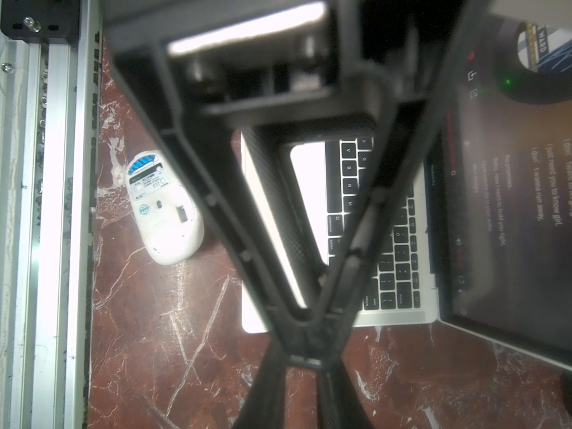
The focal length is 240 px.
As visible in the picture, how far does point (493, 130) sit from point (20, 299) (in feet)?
1.588

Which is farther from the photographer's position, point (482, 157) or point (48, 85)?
point (48, 85)

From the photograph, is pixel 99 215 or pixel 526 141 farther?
pixel 99 215

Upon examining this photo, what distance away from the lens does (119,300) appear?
10.46 inches

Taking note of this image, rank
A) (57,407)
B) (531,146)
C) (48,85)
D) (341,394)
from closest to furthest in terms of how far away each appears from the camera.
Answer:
(341,394) → (531,146) → (57,407) → (48,85)

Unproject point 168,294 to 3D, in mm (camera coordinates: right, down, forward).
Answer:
(-124, 79, 266)

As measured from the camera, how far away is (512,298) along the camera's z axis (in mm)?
193

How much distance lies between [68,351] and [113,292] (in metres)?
0.067

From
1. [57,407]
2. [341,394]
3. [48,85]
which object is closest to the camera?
[341,394]

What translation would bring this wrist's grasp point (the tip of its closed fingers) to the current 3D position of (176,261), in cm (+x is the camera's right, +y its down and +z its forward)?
(-11.1, -0.7, 14.2)

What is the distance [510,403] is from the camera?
10.33 inches

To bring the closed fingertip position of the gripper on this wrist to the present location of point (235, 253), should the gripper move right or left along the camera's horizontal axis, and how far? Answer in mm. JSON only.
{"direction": "left", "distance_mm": 18}

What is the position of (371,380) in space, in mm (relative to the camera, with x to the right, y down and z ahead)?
(95, 171, 263)

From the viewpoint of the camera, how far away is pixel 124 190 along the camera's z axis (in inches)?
10.74

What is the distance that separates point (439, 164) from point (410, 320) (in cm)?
16.2

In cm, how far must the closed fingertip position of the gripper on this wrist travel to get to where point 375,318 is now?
19.4

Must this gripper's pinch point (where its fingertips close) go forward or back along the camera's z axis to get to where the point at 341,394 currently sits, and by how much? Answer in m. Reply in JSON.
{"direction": "back", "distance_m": 0.031}

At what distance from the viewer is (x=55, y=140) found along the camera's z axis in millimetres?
274

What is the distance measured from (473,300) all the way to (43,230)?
1.447 ft

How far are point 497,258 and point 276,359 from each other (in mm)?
228

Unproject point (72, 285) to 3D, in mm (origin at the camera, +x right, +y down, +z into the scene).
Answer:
(-221, 69, 264)

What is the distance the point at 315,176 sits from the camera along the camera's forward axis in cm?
26.7

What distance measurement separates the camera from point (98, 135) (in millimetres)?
276

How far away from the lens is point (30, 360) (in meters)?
0.259

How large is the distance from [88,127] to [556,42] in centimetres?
43.0

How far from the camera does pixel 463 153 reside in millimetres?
231

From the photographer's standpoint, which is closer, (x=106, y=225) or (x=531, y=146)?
(x=531, y=146)
